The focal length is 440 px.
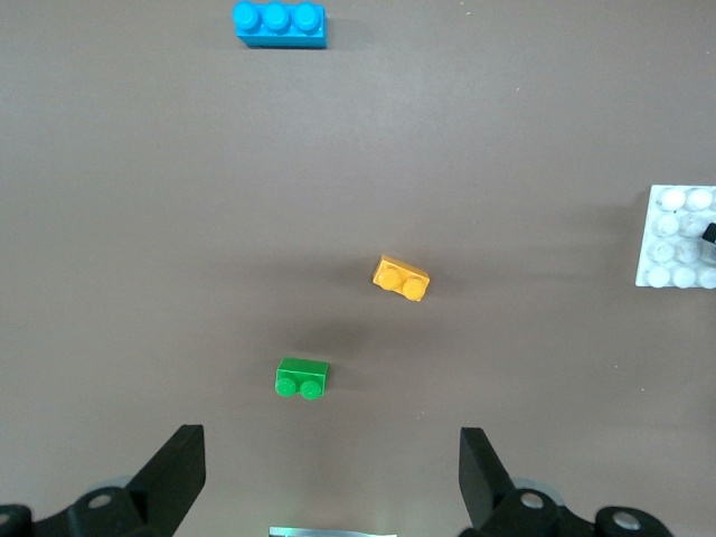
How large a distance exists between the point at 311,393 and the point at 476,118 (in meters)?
0.39

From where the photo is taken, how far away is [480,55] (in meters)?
0.49

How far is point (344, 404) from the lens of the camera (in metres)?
0.60

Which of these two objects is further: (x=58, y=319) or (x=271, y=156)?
(x=58, y=319)

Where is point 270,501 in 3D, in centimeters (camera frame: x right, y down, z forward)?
(-13.6, 34.0, 64.1)

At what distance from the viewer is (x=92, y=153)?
525 mm

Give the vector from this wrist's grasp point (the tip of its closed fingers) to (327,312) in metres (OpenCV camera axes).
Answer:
(-0.034, -0.011, 0.405)

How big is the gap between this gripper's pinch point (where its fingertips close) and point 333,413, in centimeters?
46.0

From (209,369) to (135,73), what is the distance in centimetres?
38.1

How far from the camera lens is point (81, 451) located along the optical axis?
62.6 centimetres

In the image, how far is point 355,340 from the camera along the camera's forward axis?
577 mm

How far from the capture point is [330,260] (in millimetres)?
552

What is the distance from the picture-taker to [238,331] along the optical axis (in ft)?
1.89

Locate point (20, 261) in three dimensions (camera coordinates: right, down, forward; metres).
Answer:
(-0.443, -0.016, 0.559)

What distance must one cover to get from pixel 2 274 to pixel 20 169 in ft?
0.47

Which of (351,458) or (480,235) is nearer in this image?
(480,235)

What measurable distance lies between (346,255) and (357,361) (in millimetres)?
146

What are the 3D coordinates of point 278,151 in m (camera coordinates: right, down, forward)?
(-0.100, -0.147, 0.522)

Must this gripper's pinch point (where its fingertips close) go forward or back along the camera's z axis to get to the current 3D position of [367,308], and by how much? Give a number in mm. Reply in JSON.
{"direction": "forward", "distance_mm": 402}

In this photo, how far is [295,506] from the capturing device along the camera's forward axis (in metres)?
0.64

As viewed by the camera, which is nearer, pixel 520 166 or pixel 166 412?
pixel 520 166

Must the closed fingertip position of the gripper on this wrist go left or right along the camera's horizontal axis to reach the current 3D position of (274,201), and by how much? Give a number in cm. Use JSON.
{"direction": "left", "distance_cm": 9.7}

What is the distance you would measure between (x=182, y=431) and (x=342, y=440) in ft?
1.54

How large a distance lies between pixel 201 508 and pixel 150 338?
0.28m

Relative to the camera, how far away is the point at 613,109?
0.50 m
